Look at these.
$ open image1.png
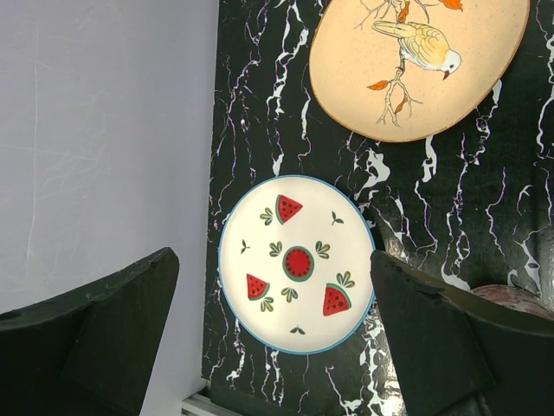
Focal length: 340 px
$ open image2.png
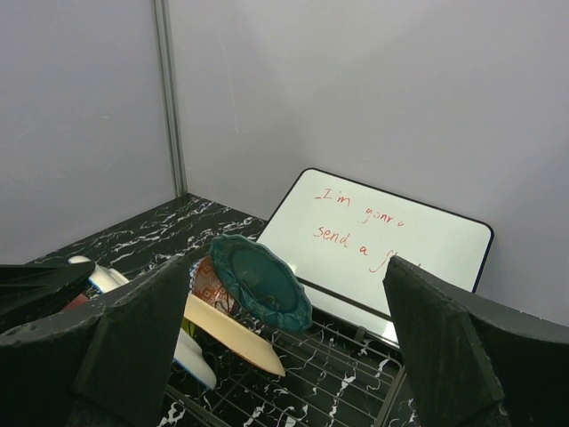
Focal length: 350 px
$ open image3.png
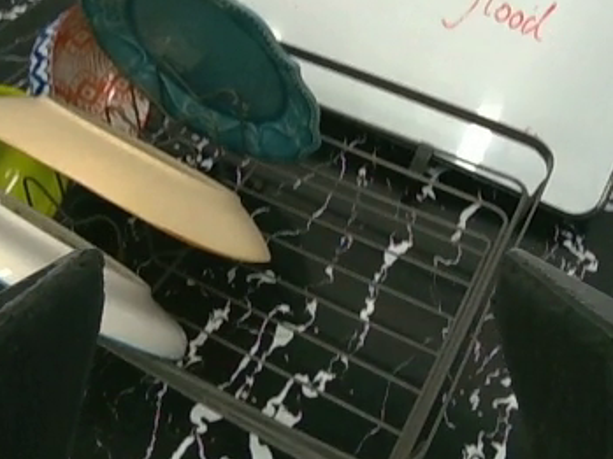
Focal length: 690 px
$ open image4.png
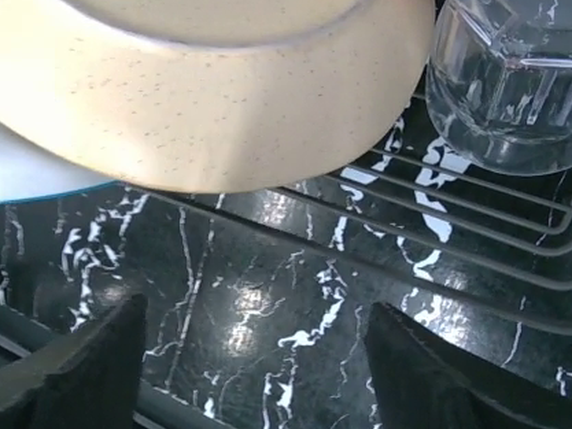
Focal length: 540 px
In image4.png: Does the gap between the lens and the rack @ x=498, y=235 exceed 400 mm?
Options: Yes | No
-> No
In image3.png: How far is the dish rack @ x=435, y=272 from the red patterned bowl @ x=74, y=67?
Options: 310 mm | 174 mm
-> 310 mm
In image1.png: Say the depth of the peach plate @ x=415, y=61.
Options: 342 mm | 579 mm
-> 342 mm
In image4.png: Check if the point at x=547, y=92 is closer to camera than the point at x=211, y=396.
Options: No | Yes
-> Yes
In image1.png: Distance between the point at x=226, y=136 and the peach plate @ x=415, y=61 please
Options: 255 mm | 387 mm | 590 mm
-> 255 mm
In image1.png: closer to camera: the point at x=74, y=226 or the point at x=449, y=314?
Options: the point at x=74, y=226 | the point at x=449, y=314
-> the point at x=449, y=314
